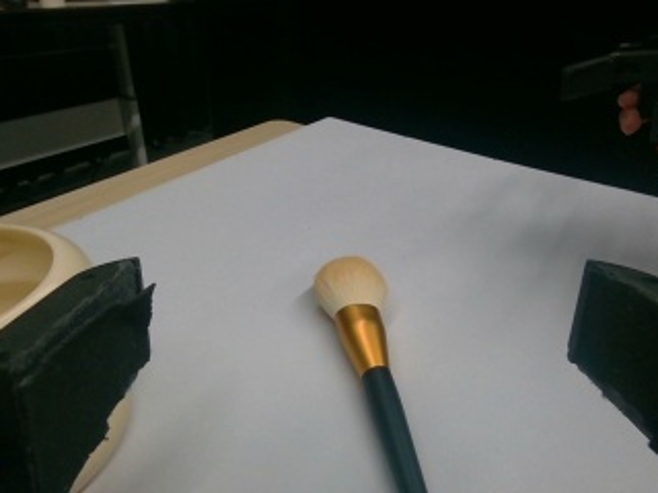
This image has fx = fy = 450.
<question>The spot at pixel (153, 52) vs the brush seen at (367, 339), which is nearer the lens?</question>
<answer>The brush seen at (367, 339) is closer to the camera.</answer>
<question>Between the brush seen at (367, 339) and the spot at pixel (153, 52), how far is it?</question>
<answer>Roughly 219.8 centimetres.</answer>
<question>I'm trying to figure out if the spot at pixel (371, 424) or the spot at pixel (504, 307) is closer to the camera. Which?</question>
<answer>The spot at pixel (371, 424) is the nearer one.</answer>
<question>distance camera the spot at pixel (198, 319)</question>
<answer>The spot at pixel (198, 319) sits about 28.9 centimetres away.</answer>
<question>Looking from the camera, how much further away is the spot at pixel (171, 91) than the spot at pixel (587, 448)?</question>
<answer>About 200.0 centimetres further away.</answer>
